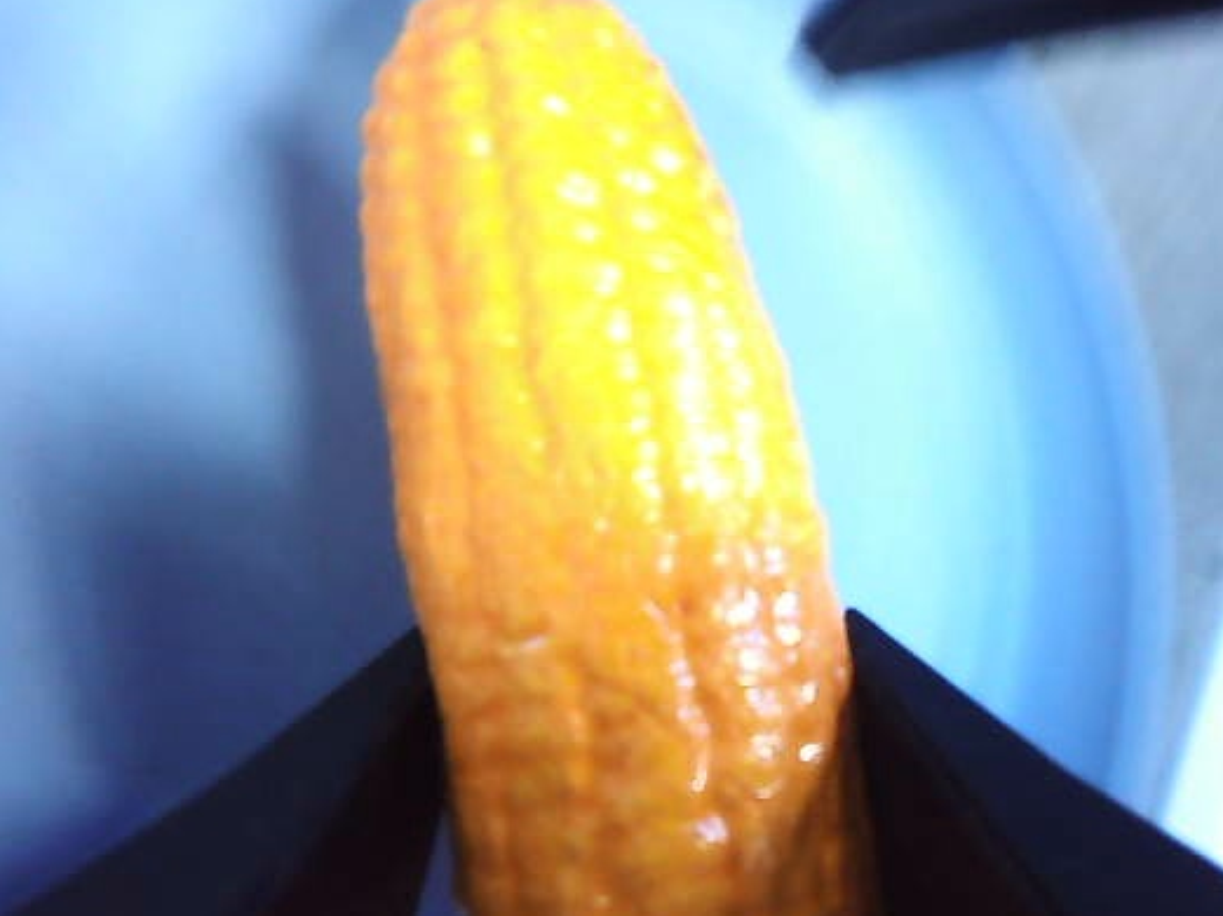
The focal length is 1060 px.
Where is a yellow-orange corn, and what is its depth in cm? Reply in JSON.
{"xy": [609, 515], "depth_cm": 9.1}
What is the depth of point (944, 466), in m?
0.21
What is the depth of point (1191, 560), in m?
0.32
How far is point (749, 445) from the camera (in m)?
0.10
